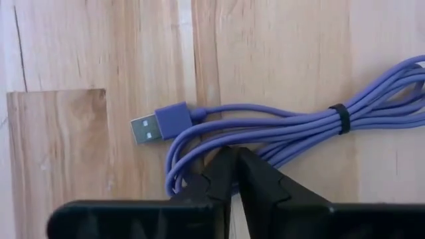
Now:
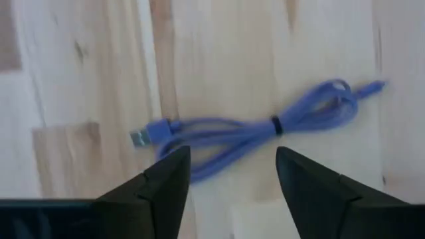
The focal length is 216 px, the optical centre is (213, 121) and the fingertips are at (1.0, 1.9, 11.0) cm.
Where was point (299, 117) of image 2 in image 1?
[373, 108]
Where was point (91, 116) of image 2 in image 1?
[95, 81]
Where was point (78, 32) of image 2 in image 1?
out of view
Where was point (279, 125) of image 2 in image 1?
[347, 117]
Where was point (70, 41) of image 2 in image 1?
out of view
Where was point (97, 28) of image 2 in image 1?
out of view
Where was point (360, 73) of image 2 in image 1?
out of view
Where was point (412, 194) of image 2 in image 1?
out of view
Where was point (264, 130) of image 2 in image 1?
[328, 123]
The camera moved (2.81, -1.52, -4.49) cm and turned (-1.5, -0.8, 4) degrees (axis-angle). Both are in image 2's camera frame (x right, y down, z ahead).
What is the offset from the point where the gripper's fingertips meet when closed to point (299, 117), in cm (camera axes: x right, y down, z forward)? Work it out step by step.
In image 1: (373, 108)
Lens distortion: small
Without the rotation = (373, 108) rotated by (1.5, 0.8, -4) degrees = (377, 91)
Parallax in x = 377 − 299 = 78 px
Pixels from centre = 377 − 213 = 164 px
Depth = (focal length × move right − pixels from centre × move ahead) ÷ parallax = (216 × 2.81 − 164 × (-4.49)) ÷ 78 = (606.96 − (-736.36)) ÷ 78 = 1343.32 ÷ 78 = 17.2 cm
Right of the camera = (x − centre x) × depth ÷ focal length = (299 − 213) × 17.2 ÷ 216 = 6.8 cm
Down from the camera = (y − centre y) × depth ÷ focal length = (117 − 121) × 17.2 ÷ 216 = -0.3 cm
Offset = (right, down, depth) − fingertips = (6.8, -0.3, 17.2) − (1.0, 1.9, 11.0) = (5.8, -2.2, 6.2) cm
Between the fingers? no
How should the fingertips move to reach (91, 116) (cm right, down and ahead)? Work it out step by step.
In image 1: (95, 81)
Lens distortion: small
Without the rotation = (95, 81) rotated by (1.5, 0.8, -4) degrees = (96, 84)
Parallax in y = 84 − 116 = -32 px
Pixels from centre = 84 − 121 = -37 px
Depth = (focal length × move down − pixels from centre × move ahead) ÷ parallax = (216 × (-1.52) − (-37) × (-4.49)) ÷ (-32) = (-328.32 − 166.13) ÷ (-32) = -494.45 ÷ (-32) = 15.5 cm
Right of the camera = (x − centre x) × depth ÷ focal length = (91 − 213) × 15.5 ÷ 216 = -8.8 cm
Down from the camera = (y − centre y) × depth ÷ focal length = (116 − 121) × 15.5 ÷ 216 = -0.4 cm
Offset = (right, down, depth) − fingertips = (-8.8, -0.4, 15.5) − (1.0, 1.9, 11.0) = (-9.8, -2.3, 4.5) cm
Between the fingers? no
